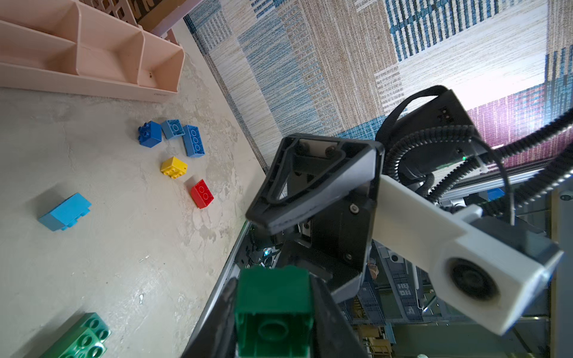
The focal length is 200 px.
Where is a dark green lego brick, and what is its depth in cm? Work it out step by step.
Pixel: (273, 306)
Edge pixels: (235, 311), (313, 311)
Size in the image = 313 − 235 = 78 px
True size ≈ 2.7 cm
Distance = focal length × true size / size in the image = 200 × 2.7 / 78 = 6.9 cm
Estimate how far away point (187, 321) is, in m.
0.327
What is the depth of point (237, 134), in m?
0.647
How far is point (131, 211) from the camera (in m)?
0.303
